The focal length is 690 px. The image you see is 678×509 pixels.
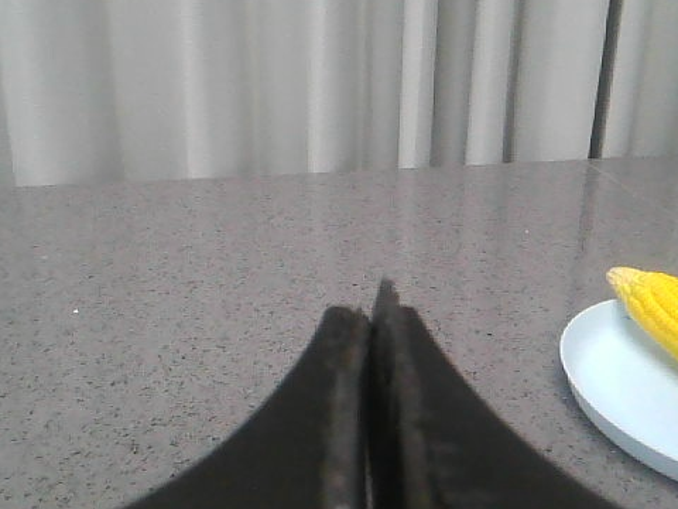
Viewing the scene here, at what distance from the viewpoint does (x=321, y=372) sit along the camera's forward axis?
0.096 m

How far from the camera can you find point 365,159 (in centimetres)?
81.5

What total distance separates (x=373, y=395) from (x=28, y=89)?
69.7cm

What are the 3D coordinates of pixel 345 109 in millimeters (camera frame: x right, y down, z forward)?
(7, -163, 773)

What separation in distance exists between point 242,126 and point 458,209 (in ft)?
0.862

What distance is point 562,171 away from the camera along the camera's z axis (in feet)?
2.570

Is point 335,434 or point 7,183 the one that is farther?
point 7,183

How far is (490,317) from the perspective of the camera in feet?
1.601

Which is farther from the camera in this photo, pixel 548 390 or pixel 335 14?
pixel 335 14

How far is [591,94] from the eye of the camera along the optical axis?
805mm

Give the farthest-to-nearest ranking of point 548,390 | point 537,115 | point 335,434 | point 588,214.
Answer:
point 537,115, point 588,214, point 548,390, point 335,434

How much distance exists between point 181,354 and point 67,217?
28.4 cm

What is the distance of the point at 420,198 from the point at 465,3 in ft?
0.776

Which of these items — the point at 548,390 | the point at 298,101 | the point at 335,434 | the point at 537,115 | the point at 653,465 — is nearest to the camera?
the point at 335,434

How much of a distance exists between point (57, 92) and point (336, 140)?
0.294 metres

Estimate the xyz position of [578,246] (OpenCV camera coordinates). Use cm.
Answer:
(20.8, -0.7, 59.4)

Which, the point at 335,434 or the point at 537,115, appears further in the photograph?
the point at 537,115

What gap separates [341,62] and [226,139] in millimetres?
151

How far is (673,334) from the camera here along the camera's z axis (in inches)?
16.02

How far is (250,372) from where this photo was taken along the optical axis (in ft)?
1.424

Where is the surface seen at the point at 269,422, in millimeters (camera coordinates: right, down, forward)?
(-8, 19, 83)

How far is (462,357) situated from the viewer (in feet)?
1.458

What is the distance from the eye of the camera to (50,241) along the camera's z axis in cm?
61.8
